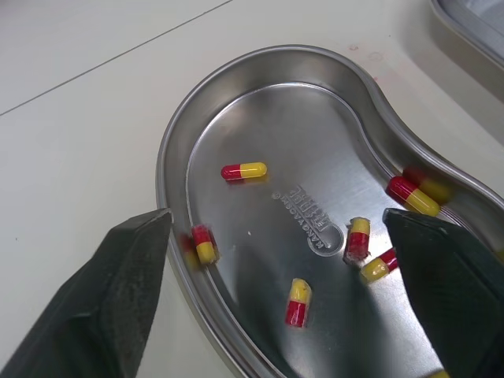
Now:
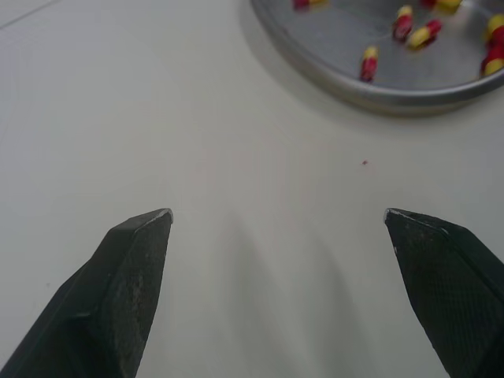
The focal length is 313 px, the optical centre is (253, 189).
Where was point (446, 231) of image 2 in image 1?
on the gripper
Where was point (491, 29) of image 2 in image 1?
hidden
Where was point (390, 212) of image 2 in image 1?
on the gripper
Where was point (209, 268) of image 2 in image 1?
out of view
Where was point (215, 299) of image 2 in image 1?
out of view
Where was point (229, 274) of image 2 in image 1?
out of view
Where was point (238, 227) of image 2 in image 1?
out of view
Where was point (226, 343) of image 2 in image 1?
out of view
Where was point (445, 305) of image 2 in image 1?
on the gripper
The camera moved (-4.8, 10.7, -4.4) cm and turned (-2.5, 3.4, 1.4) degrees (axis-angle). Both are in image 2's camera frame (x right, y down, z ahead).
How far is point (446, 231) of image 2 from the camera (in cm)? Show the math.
In image 1: it moves with the camera, so can't triangulate
Depth ≈ 7.4 cm
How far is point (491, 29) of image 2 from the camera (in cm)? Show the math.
In image 1: hidden, so can't triangulate
Depth ≈ 16.3 cm
